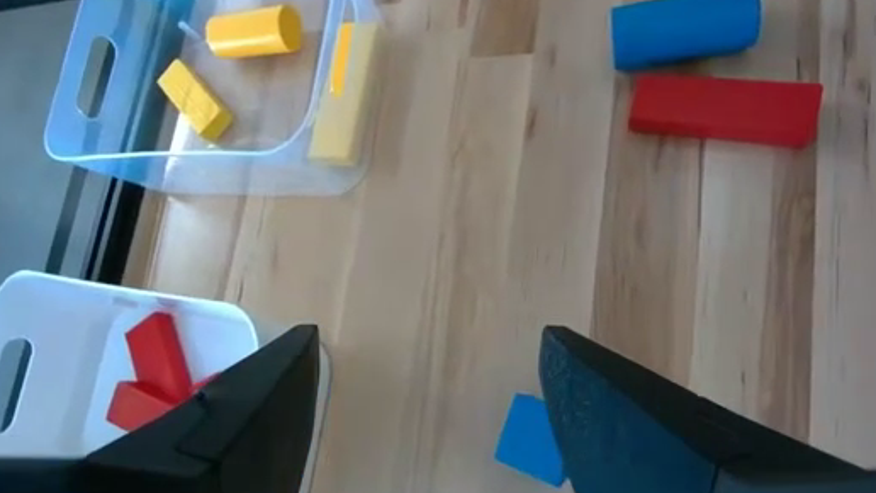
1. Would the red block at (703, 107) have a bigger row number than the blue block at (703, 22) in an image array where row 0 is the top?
yes
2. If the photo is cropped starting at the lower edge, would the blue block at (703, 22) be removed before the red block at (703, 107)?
no
